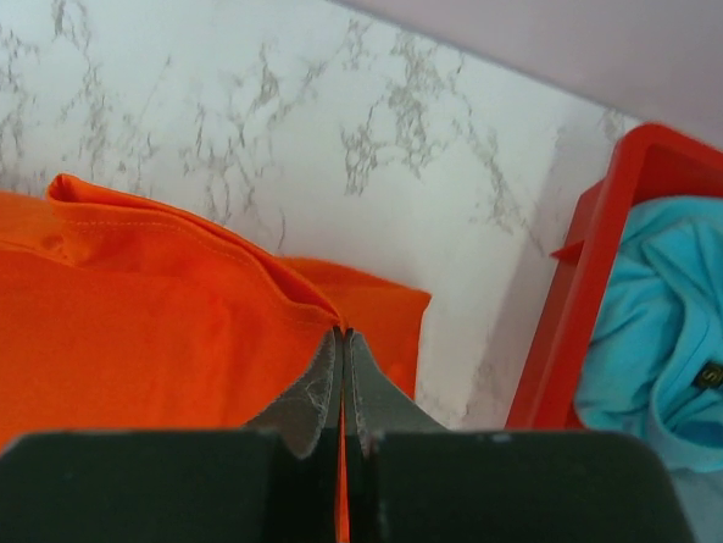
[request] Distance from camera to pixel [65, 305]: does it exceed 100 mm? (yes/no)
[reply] yes
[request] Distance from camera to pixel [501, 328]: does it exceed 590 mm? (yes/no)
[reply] no
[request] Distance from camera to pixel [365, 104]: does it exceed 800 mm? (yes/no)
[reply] no
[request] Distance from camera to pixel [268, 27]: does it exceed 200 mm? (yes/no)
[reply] yes
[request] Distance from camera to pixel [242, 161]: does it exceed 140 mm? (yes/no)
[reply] yes
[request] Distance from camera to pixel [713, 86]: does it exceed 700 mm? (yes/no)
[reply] no
